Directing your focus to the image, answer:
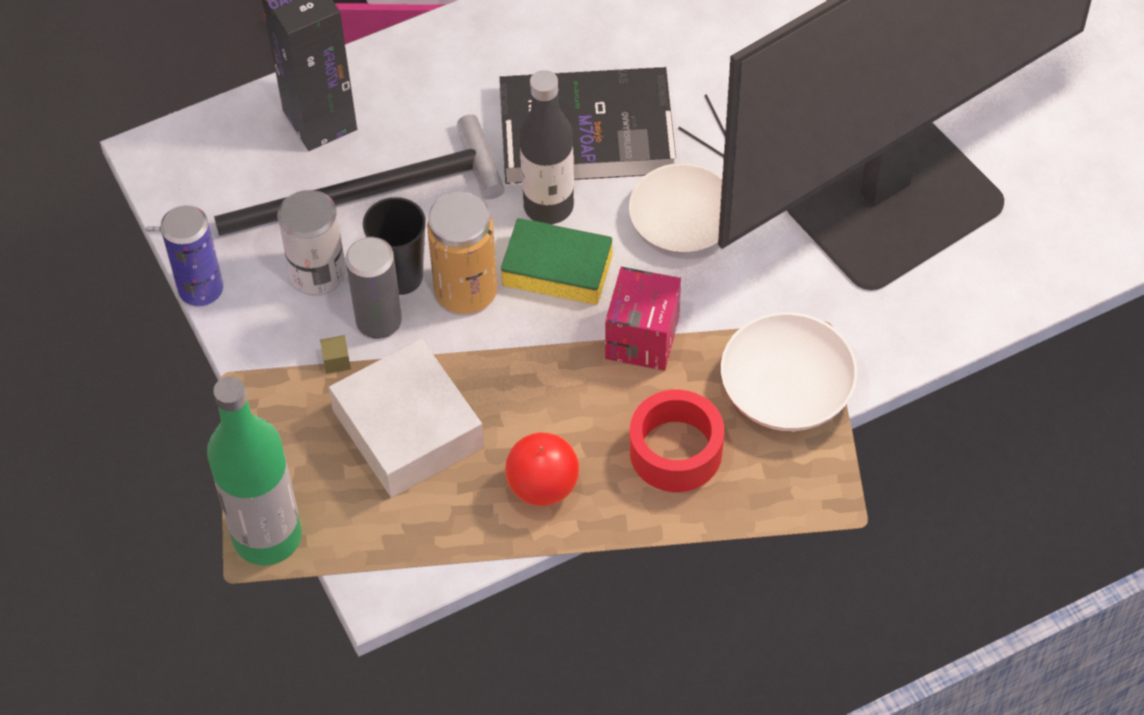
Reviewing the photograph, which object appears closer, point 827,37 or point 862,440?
point 827,37

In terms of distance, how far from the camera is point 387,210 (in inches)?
106.33

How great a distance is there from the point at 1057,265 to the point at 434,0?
4.579 feet

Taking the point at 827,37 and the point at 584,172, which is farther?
the point at 584,172

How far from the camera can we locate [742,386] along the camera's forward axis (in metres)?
2.665

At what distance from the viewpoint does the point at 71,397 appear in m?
3.447

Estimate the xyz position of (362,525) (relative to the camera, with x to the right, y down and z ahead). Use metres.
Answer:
(-0.227, 0.183, 2.589)

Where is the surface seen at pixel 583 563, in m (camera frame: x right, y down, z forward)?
(0.015, 0.284, 3.292)

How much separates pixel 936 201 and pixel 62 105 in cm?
155.3

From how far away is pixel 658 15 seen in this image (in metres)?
2.966

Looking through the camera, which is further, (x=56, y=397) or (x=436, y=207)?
(x=56, y=397)

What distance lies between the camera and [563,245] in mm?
2739

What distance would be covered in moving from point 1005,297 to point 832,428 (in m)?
0.271

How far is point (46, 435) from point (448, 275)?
38.88 inches

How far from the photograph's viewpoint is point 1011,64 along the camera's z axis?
2718mm

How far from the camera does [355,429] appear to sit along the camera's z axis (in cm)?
260.1

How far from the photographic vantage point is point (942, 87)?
8.704ft
